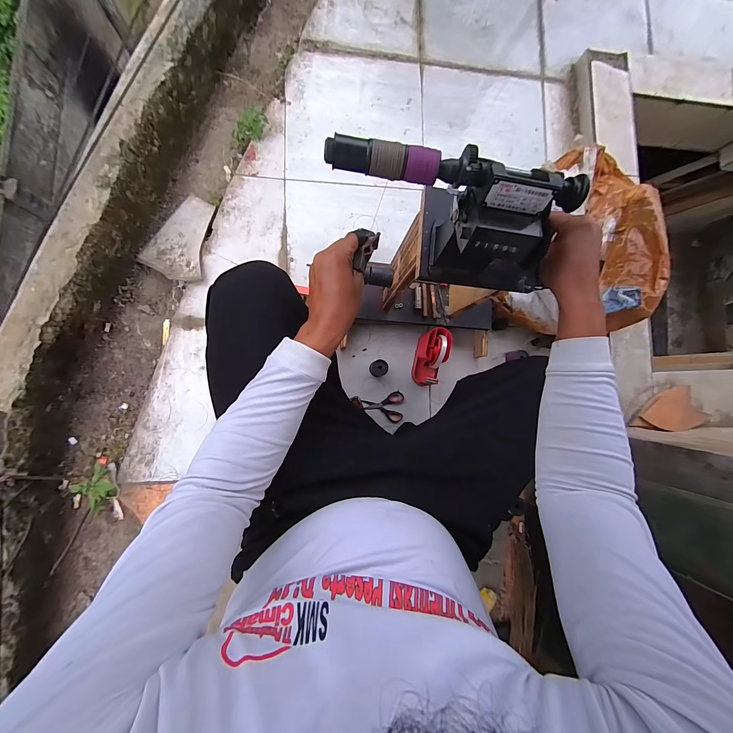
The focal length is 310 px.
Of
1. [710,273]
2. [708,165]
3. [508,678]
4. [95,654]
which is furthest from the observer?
[710,273]

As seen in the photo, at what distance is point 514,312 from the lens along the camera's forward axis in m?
0.84

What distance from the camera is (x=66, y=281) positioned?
2.194 feet

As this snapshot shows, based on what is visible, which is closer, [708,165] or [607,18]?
[607,18]

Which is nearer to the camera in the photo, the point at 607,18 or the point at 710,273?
the point at 607,18

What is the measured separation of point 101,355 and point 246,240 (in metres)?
0.47

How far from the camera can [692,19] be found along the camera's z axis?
112.1 cm

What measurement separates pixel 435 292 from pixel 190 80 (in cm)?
82.5

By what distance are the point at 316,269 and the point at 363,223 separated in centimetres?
55.5

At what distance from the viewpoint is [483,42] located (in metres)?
0.97

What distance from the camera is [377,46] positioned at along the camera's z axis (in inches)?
36.48

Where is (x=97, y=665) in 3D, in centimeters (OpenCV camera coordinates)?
(-16.1, 17.9, 18.6)

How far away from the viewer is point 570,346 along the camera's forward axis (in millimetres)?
406

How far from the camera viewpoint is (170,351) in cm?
78.8

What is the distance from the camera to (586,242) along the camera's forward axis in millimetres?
402

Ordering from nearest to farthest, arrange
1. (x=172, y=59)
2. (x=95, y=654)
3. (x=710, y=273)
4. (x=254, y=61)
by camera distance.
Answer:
(x=95, y=654) < (x=172, y=59) < (x=254, y=61) < (x=710, y=273)

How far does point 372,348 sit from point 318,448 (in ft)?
1.31

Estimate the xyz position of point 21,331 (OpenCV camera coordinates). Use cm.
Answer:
(-69.9, -7.2, 63.1)

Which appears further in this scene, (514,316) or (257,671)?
(514,316)

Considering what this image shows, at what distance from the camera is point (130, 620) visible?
0.710ft

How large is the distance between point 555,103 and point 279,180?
91.6cm

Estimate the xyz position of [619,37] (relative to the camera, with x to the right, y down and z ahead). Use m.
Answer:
(0.858, -1.113, 1.054)

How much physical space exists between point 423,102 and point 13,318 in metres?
1.17
